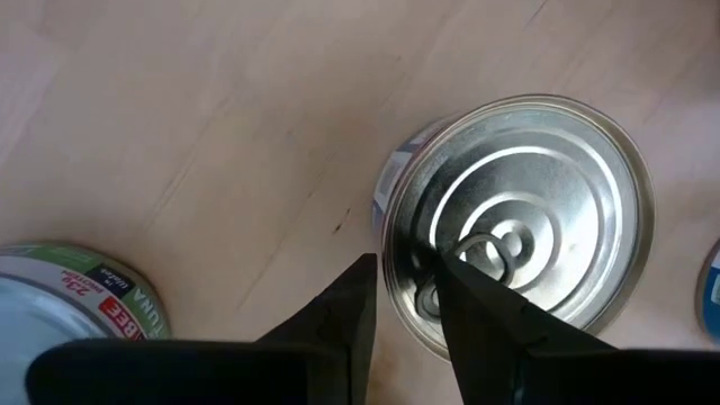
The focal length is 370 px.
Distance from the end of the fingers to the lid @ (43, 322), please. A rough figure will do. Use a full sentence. Distance from the claw tips to the lid @ (43, 322) is estimated at 10 centimetres.
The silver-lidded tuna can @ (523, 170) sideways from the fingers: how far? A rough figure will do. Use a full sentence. The horizontal offset in the image from the tool tip to the silver-lidded tuna can @ (523, 170) is 3 centimetres right.
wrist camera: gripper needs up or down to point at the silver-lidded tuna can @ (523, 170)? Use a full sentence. In the camera picture, the vertical way to aim at the silver-lidded tuna can @ (523, 170) is up.
